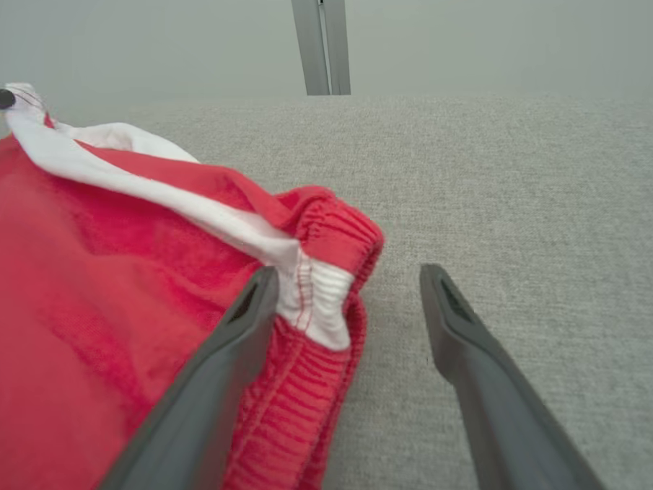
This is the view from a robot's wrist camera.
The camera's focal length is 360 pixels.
Which of the two, the surface at (561, 385) or the surface at (644, 278), is further from the camera? the surface at (644, 278)
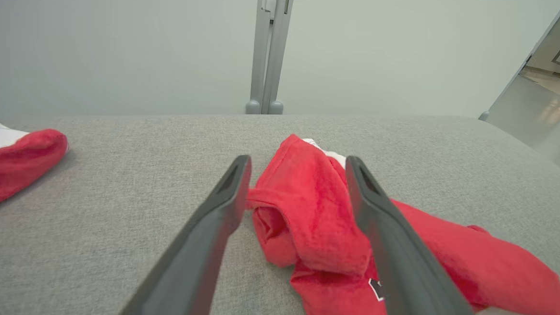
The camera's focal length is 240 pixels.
Which of the two, the surface at (381, 20) or the surface at (104, 66), is further from the camera? the surface at (381, 20)
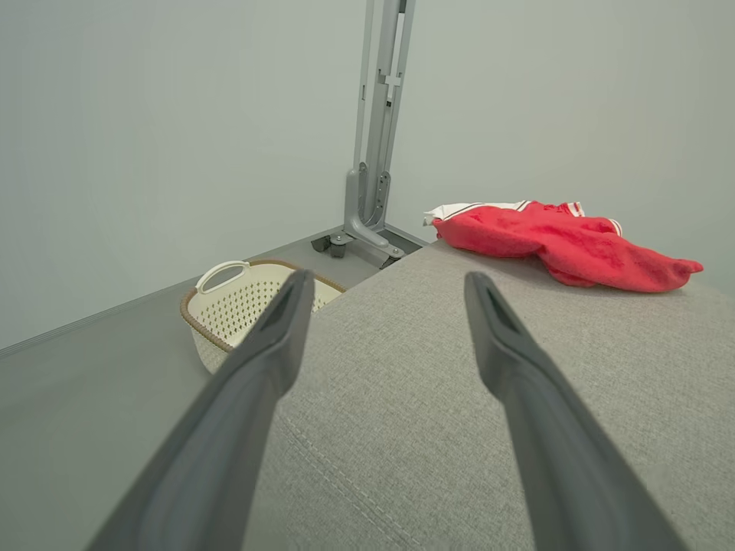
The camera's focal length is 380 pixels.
Which of the two, the surface at (307, 60) or the surface at (357, 149), is further from the camera? the surface at (357, 149)
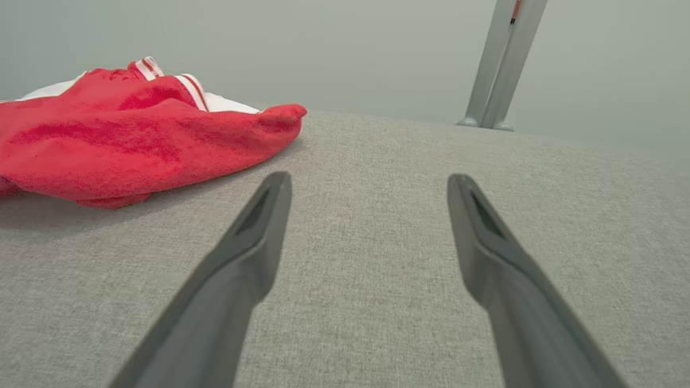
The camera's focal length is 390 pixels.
Which of the two, the surface at (464, 190) or the surface at (56, 293), is further from the camera? the surface at (56, 293)
